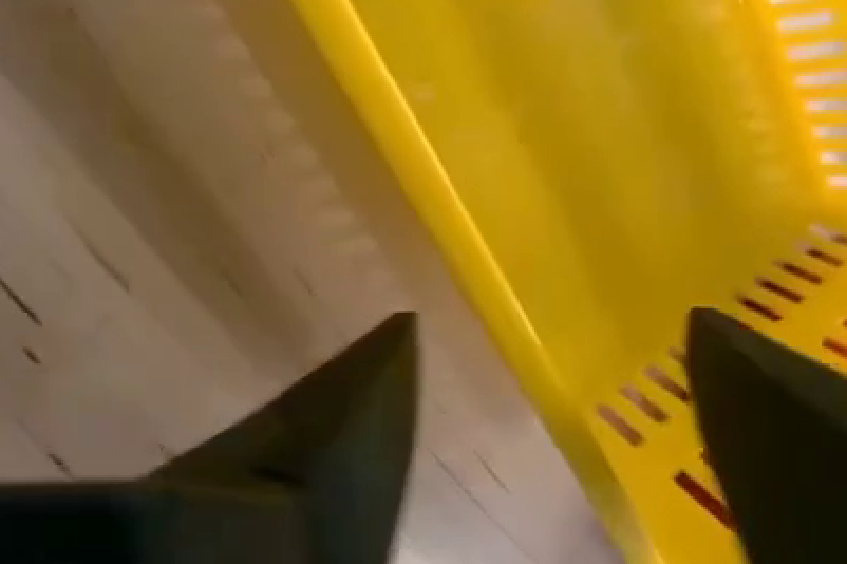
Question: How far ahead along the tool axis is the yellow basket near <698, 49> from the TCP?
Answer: That'd be 2.6 in.

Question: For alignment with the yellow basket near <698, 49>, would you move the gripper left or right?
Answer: The yellow basket near <698, 49>? right.

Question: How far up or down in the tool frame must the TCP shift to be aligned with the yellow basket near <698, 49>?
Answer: It's 1.5 in up in the gripper's frame.

